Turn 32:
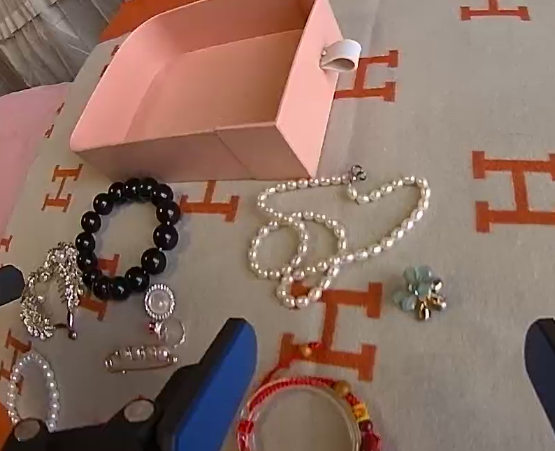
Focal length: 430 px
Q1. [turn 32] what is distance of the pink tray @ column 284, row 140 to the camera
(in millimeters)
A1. approximately 199mm

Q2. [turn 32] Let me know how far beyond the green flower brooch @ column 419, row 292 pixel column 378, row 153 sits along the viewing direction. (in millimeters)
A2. approximately 52mm

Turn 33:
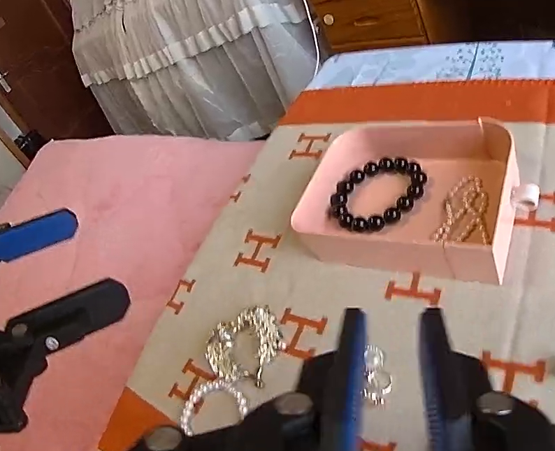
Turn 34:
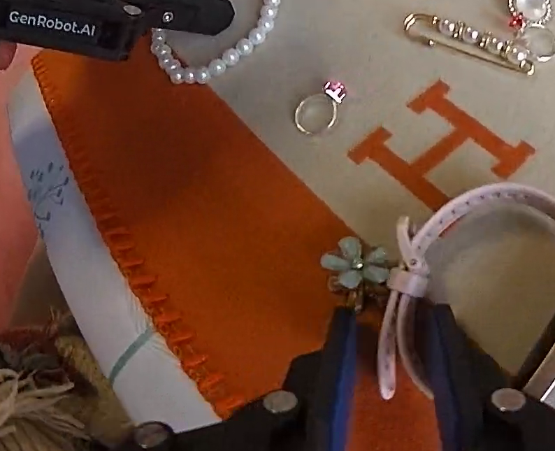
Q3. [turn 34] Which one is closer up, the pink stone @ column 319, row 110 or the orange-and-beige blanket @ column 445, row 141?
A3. the orange-and-beige blanket

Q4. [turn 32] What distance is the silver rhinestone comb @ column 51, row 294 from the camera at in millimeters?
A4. approximately 292mm

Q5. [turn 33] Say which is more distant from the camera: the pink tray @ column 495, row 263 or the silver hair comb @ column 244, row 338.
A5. the silver hair comb

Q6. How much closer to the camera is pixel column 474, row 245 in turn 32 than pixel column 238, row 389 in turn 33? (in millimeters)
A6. 174mm

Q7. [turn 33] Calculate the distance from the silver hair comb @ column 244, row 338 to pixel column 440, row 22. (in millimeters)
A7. approximately 1068mm

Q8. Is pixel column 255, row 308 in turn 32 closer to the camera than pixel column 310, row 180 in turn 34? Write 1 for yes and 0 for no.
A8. 0

